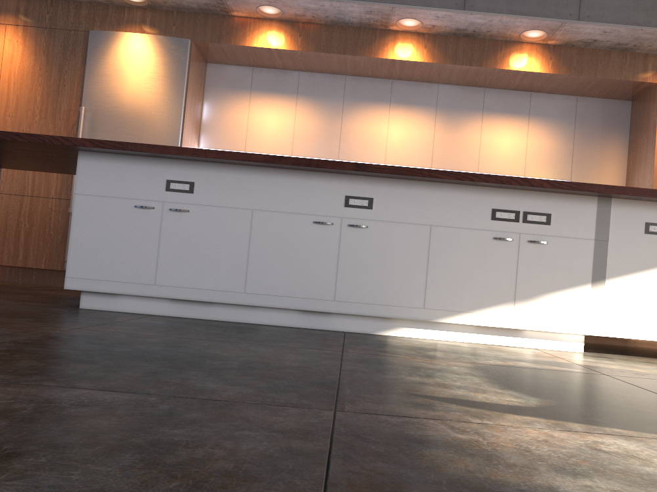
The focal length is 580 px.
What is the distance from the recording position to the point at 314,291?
132 inches

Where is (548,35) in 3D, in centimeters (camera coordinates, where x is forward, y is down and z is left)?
(534, -194, -203)

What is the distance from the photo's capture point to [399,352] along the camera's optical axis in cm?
254

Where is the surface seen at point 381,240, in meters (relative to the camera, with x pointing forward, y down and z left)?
(3.35, -0.03, -0.31)

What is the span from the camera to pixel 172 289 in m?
3.39

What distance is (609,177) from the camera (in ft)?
19.6

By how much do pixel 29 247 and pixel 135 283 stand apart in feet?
9.10

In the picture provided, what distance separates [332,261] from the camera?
336 cm

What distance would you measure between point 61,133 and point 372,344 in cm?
422

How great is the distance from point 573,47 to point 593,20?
1.62 ft

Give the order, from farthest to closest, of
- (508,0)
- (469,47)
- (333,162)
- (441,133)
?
(441,133), (469,47), (508,0), (333,162)

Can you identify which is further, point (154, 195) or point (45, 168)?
point (45, 168)

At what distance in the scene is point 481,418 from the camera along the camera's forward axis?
4.44ft

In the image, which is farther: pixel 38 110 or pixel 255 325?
pixel 38 110

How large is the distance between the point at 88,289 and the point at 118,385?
2.19 meters

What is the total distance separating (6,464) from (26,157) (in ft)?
11.6

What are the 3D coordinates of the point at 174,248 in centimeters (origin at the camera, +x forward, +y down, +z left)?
(340, 1, 88)

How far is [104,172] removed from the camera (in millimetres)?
3442

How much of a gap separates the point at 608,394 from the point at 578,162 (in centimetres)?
467

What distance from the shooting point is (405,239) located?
3349mm

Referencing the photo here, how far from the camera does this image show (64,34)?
224 inches

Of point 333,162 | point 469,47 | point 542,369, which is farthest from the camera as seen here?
point 469,47

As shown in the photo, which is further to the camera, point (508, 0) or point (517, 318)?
point (508, 0)
